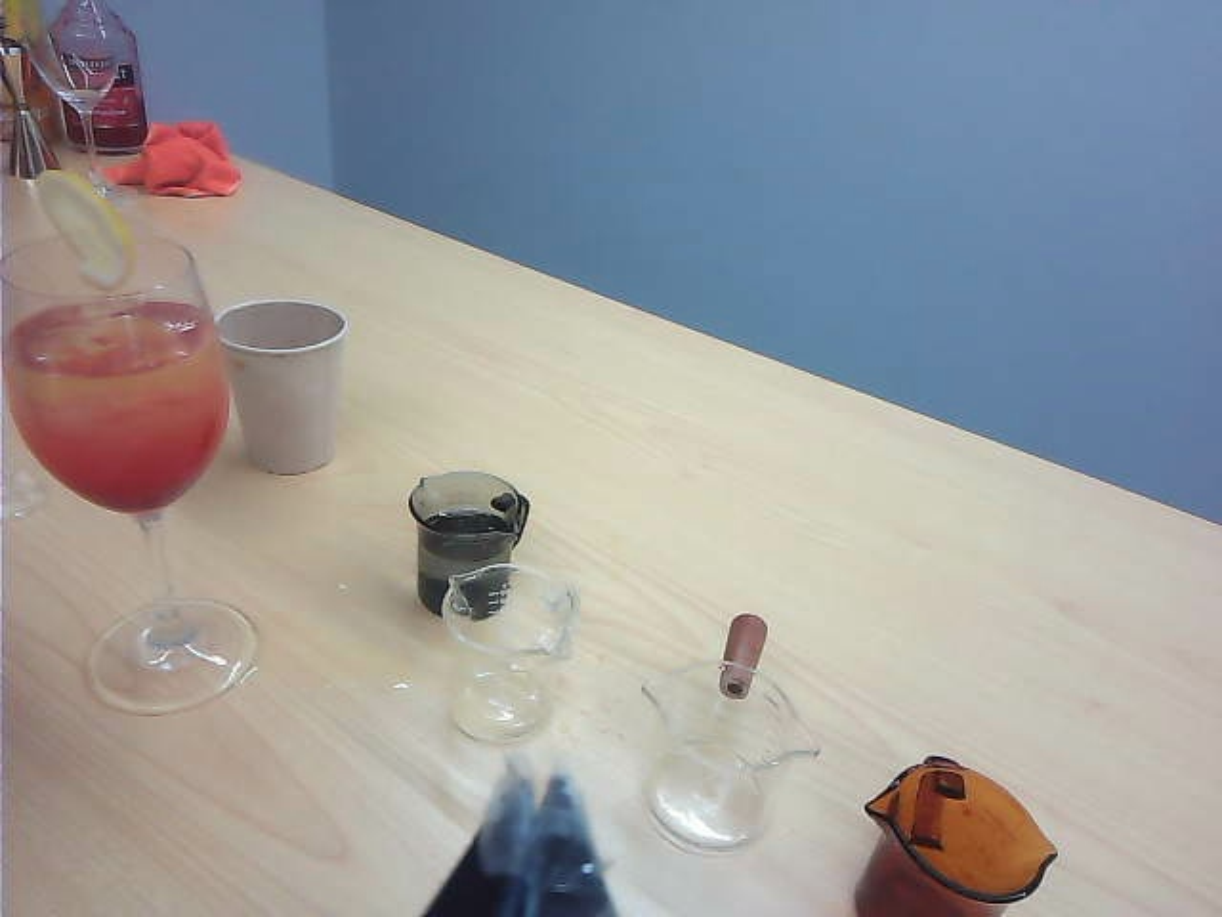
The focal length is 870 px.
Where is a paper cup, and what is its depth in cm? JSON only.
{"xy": [283, 381], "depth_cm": 52.0}
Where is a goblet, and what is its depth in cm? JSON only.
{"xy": [117, 413], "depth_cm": 31.8}
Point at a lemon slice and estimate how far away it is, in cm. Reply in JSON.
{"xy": [84, 226], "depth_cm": 33.5}
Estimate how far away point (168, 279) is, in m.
0.344
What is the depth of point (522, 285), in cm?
87.8
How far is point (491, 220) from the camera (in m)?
1.861
